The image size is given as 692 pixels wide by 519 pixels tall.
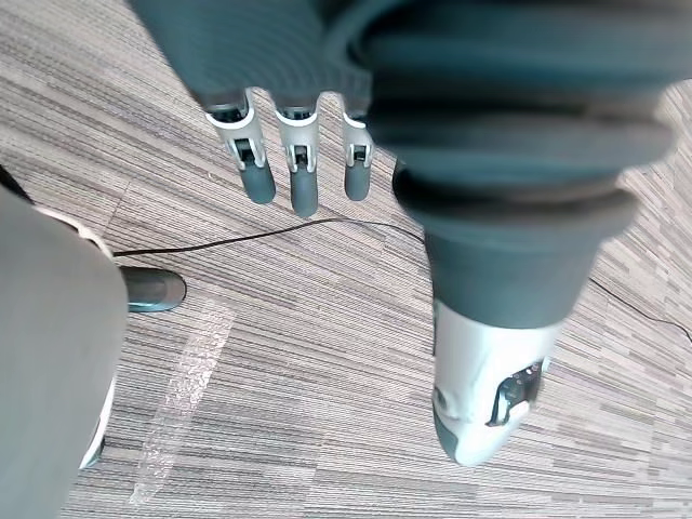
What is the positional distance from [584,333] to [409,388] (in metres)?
0.746

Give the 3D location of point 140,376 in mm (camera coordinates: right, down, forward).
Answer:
(-336, 172, 515)

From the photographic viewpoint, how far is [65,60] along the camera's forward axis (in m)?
0.470

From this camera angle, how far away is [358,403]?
68.8 cm

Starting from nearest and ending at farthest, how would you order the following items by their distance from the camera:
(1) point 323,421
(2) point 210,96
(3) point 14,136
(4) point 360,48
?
1. (4) point 360,48
2. (2) point 210,96
3. (3) point 14,136
4. (1) point 323,421

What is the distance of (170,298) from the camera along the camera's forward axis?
0.505 meters

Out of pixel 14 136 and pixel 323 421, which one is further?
pixel 323 421

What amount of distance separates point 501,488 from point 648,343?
94.7 cm

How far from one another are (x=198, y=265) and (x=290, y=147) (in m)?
0.460

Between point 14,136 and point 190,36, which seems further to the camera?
point 14,136

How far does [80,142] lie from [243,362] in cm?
42.0

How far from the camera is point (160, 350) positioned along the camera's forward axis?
0.528 meters

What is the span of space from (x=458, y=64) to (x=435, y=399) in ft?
0.221

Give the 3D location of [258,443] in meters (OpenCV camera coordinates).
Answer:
(-0.170, 0.317, 0.588)

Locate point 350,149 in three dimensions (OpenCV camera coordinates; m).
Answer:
(-0.001, -0.052, 0.144)

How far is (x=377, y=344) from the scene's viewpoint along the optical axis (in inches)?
28.19

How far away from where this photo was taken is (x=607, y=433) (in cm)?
113.5

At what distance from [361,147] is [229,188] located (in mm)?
480

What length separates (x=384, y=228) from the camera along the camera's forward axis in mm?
735

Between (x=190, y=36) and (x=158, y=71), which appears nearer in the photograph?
(x=190, y=36)

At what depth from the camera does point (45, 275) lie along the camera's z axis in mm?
141

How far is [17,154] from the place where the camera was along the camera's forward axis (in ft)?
1.460

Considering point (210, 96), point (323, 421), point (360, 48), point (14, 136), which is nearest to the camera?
point (360, 48)
